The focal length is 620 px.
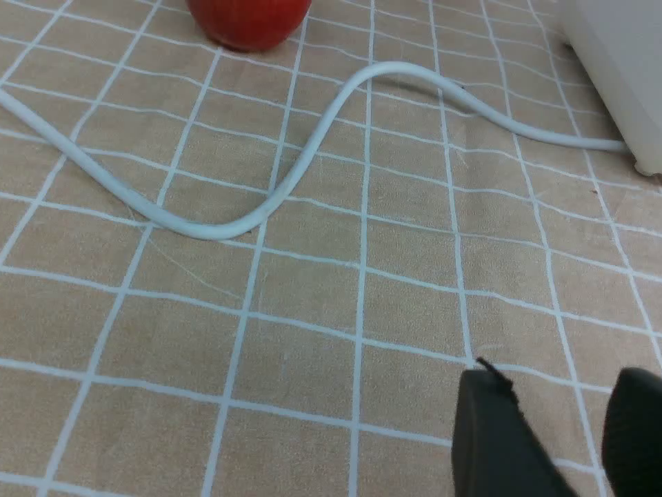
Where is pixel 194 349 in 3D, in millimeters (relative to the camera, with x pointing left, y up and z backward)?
(48, -36, -220)

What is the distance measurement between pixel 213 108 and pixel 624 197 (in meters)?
0.243

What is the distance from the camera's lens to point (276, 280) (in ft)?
0.837

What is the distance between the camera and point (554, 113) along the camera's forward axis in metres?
0.428

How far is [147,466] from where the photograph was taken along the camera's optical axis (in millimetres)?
185

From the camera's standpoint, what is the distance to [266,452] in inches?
7.93

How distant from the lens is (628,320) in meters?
0.303

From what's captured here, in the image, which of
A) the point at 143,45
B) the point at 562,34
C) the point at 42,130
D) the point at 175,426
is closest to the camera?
the point at 175,426

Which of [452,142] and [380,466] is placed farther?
[452,142]

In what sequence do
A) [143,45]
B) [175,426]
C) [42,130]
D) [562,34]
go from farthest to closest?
[562,34] → [143,45] → [42,130] → [175,426]

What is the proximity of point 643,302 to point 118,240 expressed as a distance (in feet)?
0.826

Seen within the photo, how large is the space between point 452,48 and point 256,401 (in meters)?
0.335

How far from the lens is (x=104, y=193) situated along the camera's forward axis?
25.8 cm

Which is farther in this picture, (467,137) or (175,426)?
(467,137)

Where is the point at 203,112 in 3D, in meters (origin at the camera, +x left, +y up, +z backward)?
(0.065, 0.070, -0.318)

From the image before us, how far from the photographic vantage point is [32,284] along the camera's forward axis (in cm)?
21.7

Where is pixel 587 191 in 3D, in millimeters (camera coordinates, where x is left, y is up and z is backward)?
(-150, 33, -370)

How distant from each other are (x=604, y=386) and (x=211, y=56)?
0.867 ft

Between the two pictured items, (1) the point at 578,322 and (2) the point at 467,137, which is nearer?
(1) the point at 578,322

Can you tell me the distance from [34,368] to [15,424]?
0.066 ft

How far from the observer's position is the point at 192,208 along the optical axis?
269 mm

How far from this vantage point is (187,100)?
1.049 ft
